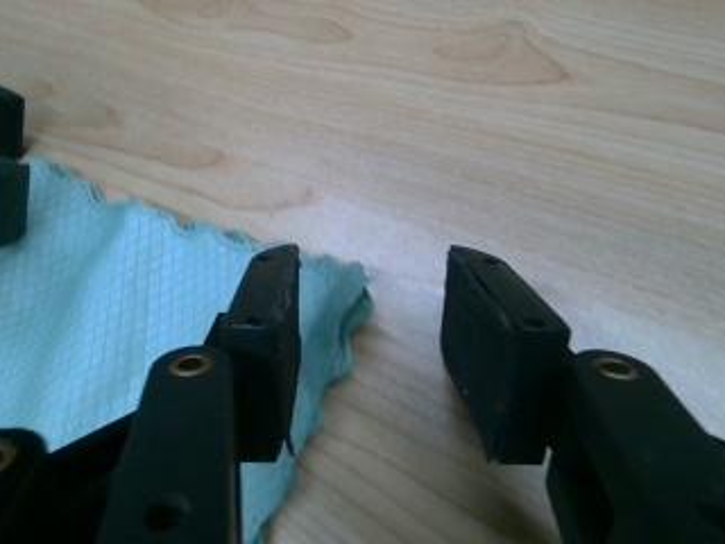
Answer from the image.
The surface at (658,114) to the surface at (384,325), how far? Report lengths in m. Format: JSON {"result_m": 0.088}
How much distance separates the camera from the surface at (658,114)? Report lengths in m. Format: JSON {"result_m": 0.128}
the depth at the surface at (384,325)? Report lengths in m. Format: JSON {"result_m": 0.115}
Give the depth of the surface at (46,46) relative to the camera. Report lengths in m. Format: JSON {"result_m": 0.188}
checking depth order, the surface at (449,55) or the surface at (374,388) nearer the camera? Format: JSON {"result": "surface at (374,388)"}
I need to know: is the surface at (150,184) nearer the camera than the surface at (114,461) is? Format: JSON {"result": false}
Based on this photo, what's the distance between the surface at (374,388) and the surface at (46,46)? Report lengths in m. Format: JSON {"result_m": 0.190}
